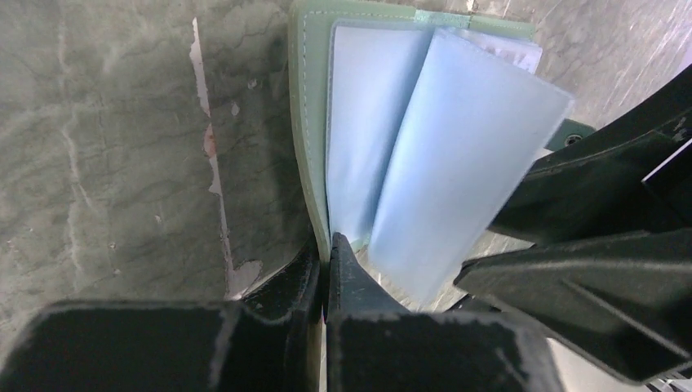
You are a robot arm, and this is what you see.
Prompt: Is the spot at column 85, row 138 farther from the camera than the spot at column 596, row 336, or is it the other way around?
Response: the spot at column 596, row 336

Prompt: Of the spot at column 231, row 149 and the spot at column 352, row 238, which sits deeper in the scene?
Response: the spot at column 352, row 238

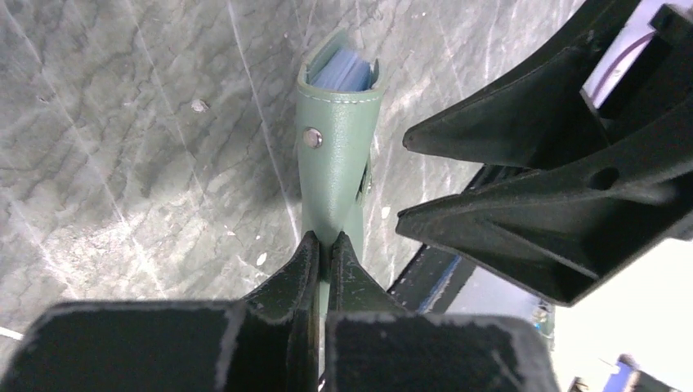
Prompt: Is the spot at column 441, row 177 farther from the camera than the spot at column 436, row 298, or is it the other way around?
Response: the spot at column 436, row 298

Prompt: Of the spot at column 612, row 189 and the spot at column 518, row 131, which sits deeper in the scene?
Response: the spot at column 518, row 131

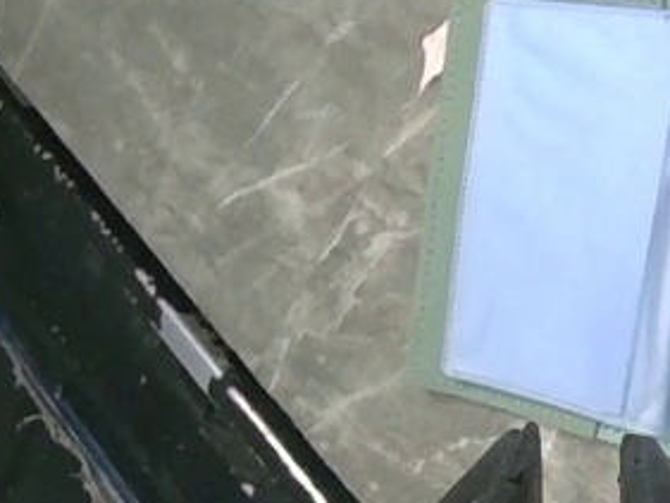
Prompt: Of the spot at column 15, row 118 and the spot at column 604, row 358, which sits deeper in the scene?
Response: the spot at column 15, row 118

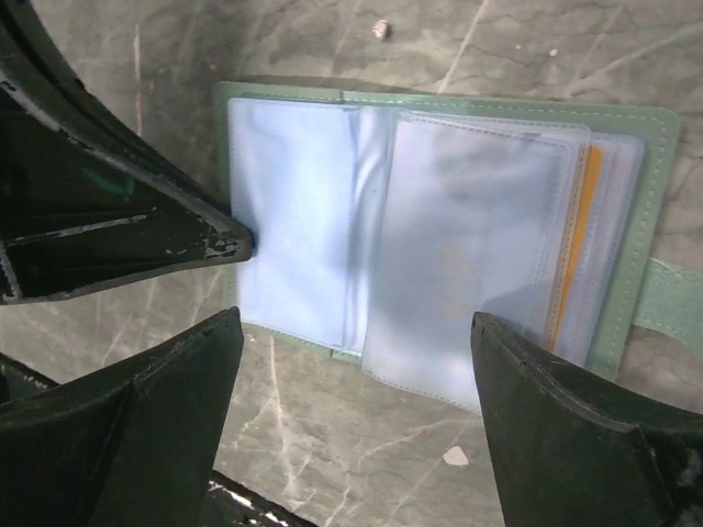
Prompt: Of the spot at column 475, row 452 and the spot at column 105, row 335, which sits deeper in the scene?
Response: the spot at column 105, row 335

